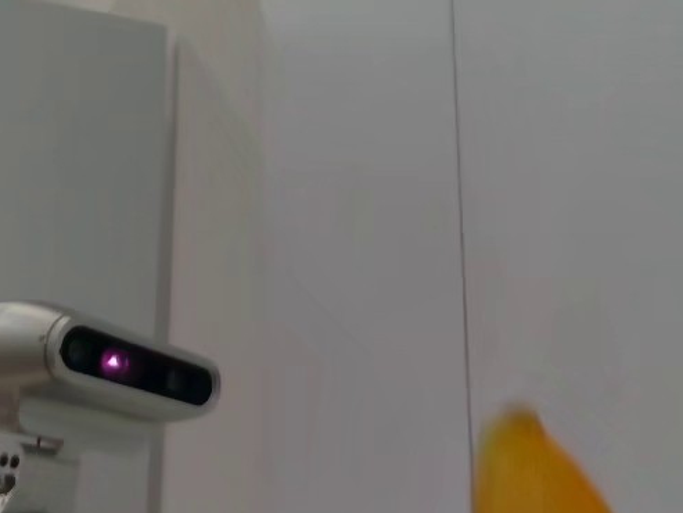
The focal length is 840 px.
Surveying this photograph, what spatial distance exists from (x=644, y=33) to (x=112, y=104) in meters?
1.081

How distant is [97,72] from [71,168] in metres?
0.174

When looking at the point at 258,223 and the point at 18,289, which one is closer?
the point at 258,223

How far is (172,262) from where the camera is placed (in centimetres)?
140.4

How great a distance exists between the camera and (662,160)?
51.7 centimetres

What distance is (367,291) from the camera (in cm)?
80.3

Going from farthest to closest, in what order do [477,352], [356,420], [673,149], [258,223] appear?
[258,223], [356,420], [477,352], [673,149]

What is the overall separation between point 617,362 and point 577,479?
0.280ft

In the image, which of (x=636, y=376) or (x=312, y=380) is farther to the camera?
(x=312, y=380)

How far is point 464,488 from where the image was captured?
0.653 m

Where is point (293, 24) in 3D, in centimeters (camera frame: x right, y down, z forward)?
(-5.7, -27.4, 99.7)

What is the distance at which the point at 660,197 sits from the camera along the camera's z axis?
517 millimetres

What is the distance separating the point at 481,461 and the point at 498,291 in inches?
5.13

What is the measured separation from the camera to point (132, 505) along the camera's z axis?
4.368 feet

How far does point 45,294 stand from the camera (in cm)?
135.0

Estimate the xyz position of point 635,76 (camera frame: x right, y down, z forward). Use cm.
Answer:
(19.1, -11.7, 53.9)

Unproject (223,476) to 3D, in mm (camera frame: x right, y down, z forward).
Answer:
(-151, 284, 1095)

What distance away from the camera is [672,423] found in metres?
0.497

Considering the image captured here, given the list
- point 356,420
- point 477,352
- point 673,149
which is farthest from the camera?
point 356,420

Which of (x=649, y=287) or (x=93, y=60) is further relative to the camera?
(x=93, y=60)

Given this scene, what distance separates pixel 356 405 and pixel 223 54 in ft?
2.123

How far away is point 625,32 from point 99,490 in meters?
1.079

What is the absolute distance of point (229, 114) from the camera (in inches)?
47.26
